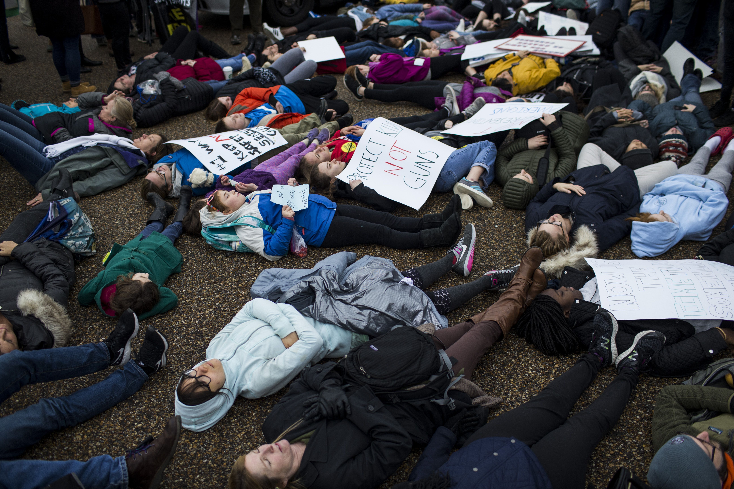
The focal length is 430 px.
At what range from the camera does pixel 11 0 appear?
8219 millimetres

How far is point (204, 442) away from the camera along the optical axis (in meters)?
2.70

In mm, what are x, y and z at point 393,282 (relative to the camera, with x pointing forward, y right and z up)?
(3316, 206, -295)

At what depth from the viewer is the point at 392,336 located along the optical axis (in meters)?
2.75

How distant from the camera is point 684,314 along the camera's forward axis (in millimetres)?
2941

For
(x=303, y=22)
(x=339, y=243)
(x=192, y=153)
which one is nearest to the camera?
(x=339, y=243)

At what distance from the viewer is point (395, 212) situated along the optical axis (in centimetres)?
445

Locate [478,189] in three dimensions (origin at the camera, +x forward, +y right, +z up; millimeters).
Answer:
(4340, 1129, 554)

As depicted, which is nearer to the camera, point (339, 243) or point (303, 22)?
point (339, 243)

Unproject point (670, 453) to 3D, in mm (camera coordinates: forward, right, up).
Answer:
(2176, 1544, -1065)

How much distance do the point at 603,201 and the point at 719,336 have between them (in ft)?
4.89

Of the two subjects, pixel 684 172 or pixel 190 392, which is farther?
pixel 684 172

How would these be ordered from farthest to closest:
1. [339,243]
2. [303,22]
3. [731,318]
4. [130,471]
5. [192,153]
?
[303,22]
[192,153]
[339,243]
[731,318]
[130,471]

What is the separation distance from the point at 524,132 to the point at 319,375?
3525 millimetres

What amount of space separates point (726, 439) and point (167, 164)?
5338mm

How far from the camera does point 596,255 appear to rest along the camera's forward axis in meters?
3.77

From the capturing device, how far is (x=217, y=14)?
916cm

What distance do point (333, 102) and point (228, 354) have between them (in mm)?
4340

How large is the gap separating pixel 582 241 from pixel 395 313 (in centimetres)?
178

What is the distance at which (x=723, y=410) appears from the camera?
95.9 inches

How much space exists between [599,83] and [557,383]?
4711mm

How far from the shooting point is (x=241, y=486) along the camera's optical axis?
7.32 ft

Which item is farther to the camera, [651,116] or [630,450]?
[651,116]
